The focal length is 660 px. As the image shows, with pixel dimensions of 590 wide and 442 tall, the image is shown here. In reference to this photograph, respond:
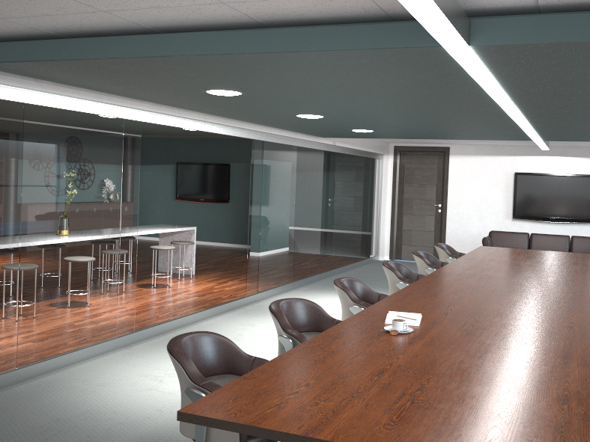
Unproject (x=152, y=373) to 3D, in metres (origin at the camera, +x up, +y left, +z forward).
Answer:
(-1.10, 1.03, 4.87)

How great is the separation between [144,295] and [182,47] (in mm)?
5126

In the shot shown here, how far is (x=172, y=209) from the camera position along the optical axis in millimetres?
14299

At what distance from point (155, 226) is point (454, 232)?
5.46 meters

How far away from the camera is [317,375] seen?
2526mm

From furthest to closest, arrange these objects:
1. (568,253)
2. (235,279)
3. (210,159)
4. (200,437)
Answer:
(210,159), (235,279), (568,253), (200,437)

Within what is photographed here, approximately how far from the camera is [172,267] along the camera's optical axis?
387 inches

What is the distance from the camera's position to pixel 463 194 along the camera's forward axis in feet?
38.8

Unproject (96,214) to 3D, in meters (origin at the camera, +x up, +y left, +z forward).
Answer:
(0.05, 1.53, 5.18)

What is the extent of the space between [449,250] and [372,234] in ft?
13.5

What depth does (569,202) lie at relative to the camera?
36.1ft

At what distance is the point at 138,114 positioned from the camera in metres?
5.53

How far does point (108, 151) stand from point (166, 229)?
3.87 metres

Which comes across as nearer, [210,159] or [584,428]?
[584,428]

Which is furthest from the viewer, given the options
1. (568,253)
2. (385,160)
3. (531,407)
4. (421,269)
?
(385,160)

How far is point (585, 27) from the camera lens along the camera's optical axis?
8.40ft

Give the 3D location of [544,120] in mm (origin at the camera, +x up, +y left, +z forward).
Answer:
(858, -2120, 5547)

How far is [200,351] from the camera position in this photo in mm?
2891

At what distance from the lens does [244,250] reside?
1324 centimetres

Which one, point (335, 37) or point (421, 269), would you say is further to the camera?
point (421, 269)

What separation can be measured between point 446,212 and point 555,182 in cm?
194

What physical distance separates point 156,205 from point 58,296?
383 inches
